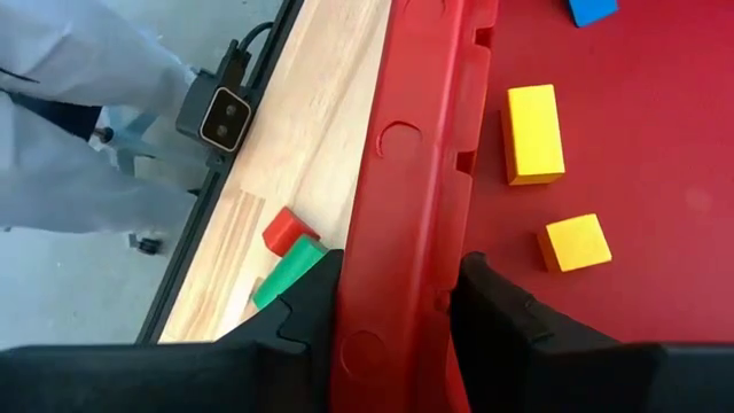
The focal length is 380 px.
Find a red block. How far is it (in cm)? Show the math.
Position in the image: (284, 230)
Endpoints: (273, 252), (302, 221)
Size in the image = sqrt((302 - 273)**2 + (252 - 221)**2) = 42 px
Real size ~ 3.2 cm
Depth = focal length * real size / size in the image = 380 * 3.2 / 42 = 29.0 cm
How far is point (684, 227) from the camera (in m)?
0.236
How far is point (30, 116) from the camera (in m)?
0.540
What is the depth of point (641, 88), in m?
0.257
